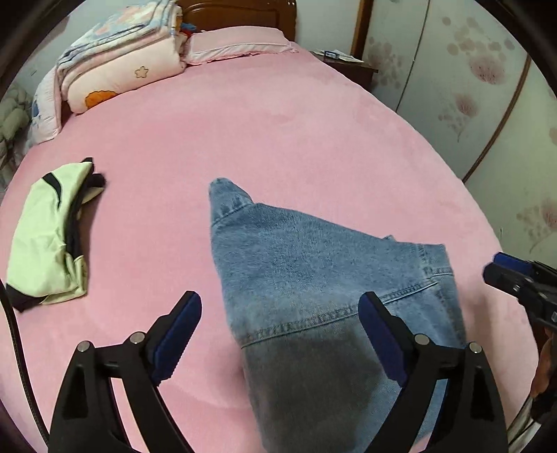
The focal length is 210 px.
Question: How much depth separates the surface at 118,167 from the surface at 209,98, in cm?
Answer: My estimate is 16.5 cm.

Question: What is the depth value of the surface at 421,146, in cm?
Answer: Approximately 47.6 cm.

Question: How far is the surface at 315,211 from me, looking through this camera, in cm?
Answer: The camera is 33.6 cm from the surface at 315,211.

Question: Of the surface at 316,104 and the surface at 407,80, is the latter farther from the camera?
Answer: yes

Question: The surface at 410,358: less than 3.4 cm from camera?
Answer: no

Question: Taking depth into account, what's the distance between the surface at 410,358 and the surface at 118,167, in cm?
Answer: My estimate is 56.3 cm.

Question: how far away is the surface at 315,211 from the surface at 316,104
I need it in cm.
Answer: ~40.5 cm

